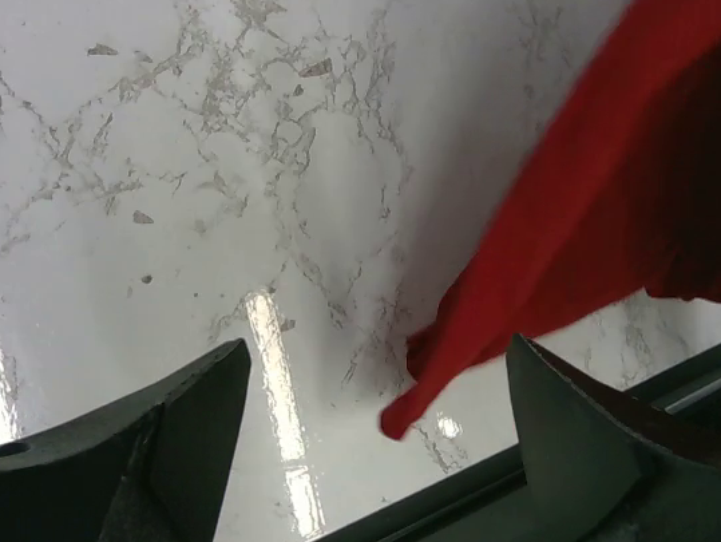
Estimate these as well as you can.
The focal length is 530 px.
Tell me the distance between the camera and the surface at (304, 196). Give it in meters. 0.340 m.
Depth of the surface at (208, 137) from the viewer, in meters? 0.313 m.
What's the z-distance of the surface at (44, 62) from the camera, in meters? 0.276 m.
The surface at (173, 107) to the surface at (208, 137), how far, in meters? 0.024 m.
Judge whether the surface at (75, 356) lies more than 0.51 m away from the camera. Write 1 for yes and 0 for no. 0
